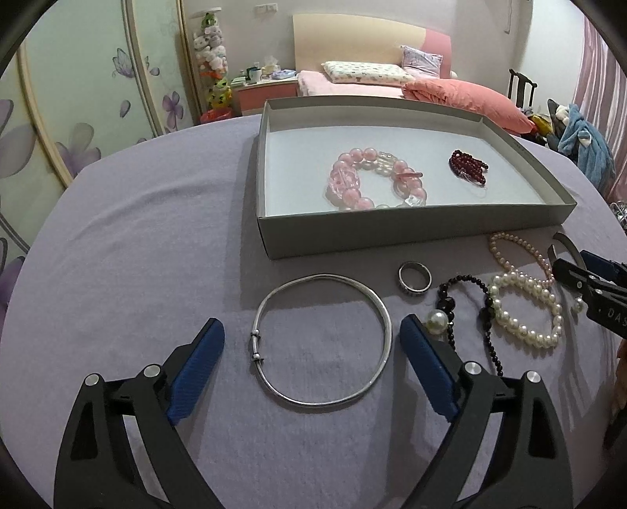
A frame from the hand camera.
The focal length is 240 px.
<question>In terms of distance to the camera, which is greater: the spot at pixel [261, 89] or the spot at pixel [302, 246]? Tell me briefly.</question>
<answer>My answer is the spot at pixel [261, 89].</answer>
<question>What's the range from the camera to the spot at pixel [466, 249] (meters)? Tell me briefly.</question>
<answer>About 0.146 m.</answer>
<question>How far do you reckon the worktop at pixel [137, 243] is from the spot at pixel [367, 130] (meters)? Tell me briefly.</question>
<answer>Close to 0.261 m.</answer>
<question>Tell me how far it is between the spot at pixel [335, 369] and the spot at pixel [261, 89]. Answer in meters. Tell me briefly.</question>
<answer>That's roughly 1.899 m.</answer>
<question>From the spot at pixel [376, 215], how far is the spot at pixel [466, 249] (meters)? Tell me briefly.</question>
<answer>I'd say 0.082 m.</answer>
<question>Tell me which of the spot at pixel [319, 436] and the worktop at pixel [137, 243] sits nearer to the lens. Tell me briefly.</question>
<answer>Looks like the spot at pixel [319, 436].</answer>
